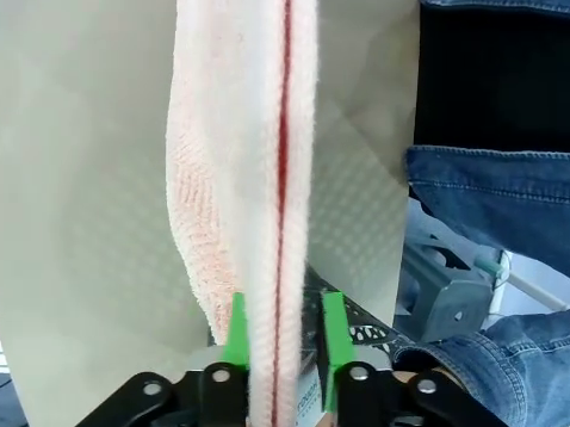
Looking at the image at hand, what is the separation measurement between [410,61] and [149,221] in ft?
1.337

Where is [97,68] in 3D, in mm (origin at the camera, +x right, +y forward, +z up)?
(-217, 448, 168)

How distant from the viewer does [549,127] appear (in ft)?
1.159

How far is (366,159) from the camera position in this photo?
57.7 centimetres

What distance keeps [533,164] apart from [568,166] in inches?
1.61

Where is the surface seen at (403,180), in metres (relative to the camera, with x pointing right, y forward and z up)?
(0.170, 0.602, 0.047)

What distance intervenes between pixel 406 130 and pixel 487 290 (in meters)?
1.029

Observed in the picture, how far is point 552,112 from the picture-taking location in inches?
13.67

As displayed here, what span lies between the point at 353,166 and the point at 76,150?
1.165ft

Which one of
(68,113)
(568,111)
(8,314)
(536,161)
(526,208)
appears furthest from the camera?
(8,314)

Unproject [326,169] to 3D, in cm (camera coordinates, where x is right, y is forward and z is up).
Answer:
(5.4, 56.5, 5.7)

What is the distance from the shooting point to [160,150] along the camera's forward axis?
0.497 meters

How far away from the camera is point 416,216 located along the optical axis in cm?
172.7

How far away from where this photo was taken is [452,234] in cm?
179.8

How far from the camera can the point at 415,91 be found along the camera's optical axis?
1.860 ft

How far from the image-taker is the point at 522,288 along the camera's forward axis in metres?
1.836

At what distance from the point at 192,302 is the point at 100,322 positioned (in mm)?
130

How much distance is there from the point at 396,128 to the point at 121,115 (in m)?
0.362

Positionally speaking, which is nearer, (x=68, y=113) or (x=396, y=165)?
(x=68, y=113)

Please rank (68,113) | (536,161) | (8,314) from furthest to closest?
(8,314), (68,113), (536,161)

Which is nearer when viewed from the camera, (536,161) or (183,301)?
(536,161)

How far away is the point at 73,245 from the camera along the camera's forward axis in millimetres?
495

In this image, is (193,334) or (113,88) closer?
(113,88)
